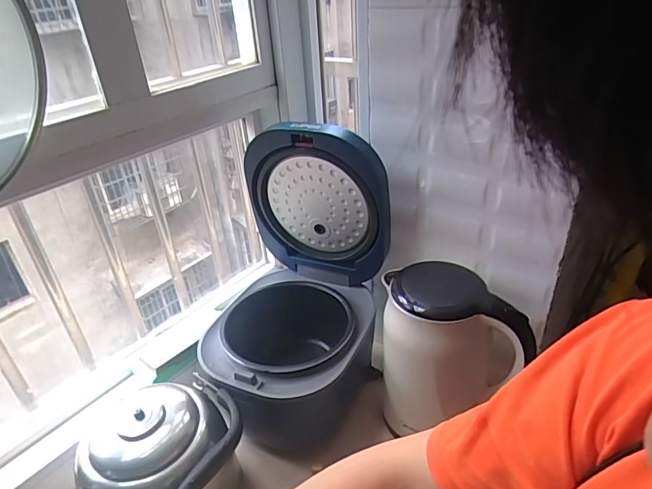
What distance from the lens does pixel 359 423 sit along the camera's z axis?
754 mm

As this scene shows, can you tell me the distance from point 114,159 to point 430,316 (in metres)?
0.444

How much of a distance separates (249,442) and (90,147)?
473 millimetres

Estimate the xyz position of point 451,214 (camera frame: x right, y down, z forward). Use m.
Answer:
(0.179, -0.043, 0.654)

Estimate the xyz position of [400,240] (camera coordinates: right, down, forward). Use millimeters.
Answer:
(117, -6, 719)

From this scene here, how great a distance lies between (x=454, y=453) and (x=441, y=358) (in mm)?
269

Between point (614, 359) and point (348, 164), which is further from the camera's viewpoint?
point (348, 164)

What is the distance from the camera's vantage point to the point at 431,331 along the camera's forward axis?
56.6cm

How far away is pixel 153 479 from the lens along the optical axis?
1.733ft

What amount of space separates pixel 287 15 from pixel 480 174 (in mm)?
395

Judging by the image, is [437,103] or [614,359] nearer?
[614,359]

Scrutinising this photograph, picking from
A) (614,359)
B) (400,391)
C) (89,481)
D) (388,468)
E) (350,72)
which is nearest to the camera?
(614,359)

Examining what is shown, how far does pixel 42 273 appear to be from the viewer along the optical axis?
753 millimetres

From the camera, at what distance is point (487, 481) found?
0.938ft

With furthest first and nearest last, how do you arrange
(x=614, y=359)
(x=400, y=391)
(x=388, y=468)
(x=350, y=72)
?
(x=350, y=72) → (x=400, y=391) → (x=388, y=468) → (x=614, y=359)

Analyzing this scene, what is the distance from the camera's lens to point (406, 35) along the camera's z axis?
1.907ft

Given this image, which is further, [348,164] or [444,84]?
[348,164]

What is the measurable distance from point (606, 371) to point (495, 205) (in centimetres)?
39.9

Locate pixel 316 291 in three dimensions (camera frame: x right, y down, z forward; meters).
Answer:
(-0.018, 0.084, 0.811)

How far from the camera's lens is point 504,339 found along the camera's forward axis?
0.625 meters

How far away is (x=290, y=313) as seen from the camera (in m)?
0.819

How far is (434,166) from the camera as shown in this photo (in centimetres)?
63.9

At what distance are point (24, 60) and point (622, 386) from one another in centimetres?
63.6
